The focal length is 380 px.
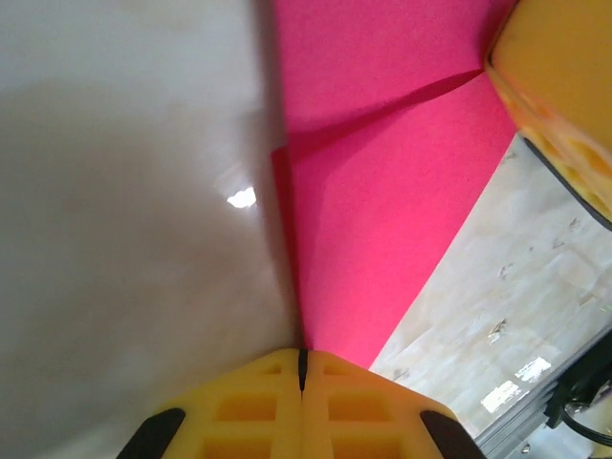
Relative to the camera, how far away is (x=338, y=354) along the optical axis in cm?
10.3

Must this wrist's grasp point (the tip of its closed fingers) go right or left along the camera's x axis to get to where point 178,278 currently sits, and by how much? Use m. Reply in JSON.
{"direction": "left", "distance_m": 0.023}

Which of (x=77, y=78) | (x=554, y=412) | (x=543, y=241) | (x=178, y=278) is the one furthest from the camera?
(x=554, y=412)

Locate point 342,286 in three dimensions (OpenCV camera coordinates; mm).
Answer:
(11, 13, 92)

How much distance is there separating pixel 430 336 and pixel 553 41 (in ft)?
0.319

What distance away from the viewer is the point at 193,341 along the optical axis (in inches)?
3.03

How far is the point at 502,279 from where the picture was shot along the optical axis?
14.5 centimetres

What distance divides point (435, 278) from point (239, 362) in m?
0.066

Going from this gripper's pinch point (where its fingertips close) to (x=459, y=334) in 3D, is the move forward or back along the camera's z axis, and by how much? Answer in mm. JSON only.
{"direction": "forward", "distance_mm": 52}

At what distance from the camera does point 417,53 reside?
0.072 meters

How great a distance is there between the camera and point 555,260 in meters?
0.166

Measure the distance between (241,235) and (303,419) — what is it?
0.034 metres

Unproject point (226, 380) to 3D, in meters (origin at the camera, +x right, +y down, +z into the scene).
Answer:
(-0.015, 0.029, 0.075)

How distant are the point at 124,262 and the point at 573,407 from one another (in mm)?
367

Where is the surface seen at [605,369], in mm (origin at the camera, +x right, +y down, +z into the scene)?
(247, 110, 301)

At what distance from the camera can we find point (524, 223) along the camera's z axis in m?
0.133

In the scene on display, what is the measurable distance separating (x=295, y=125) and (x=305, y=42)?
0.044 ft

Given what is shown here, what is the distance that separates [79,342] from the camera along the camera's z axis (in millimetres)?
64

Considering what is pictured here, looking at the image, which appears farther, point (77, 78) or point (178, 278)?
point (178, 278)

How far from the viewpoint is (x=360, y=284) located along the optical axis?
0.095m

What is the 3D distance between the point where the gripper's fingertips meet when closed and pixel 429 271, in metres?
0.048

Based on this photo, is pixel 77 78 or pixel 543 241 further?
pixel 543 241

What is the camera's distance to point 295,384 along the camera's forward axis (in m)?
0.073

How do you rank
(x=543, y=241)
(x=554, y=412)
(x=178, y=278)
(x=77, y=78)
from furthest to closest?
(x=554, y=412), (x=543, y=241), (x=178, y=278), (x=77, y=78)

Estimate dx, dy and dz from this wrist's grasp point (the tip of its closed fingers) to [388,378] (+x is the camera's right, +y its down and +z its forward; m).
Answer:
(0.030, 0.016, 0.037)
